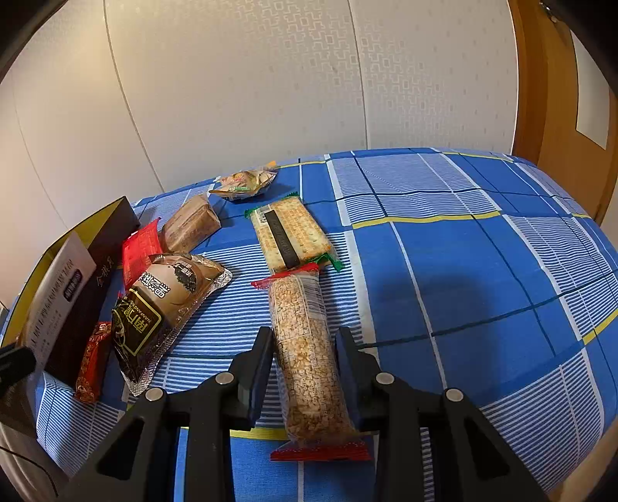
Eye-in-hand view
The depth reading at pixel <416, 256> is 163 millimetres.
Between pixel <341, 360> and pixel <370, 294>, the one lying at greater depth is pixel <370, 294>.
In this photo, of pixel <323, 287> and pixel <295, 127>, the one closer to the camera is pixel <323, 287>.
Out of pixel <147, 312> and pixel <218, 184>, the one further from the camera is pixel <218, 184>.
